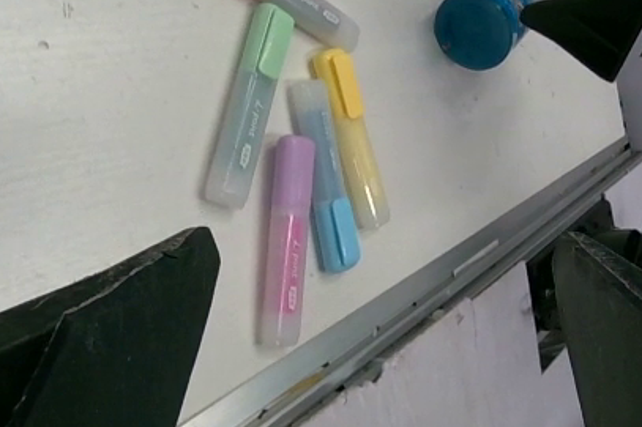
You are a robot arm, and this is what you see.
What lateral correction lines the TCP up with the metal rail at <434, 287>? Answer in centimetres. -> 2.7 cm right
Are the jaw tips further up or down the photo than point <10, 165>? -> down
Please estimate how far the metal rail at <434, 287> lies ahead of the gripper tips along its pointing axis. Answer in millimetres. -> 154 mm
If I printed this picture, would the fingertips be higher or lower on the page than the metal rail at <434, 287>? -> higher
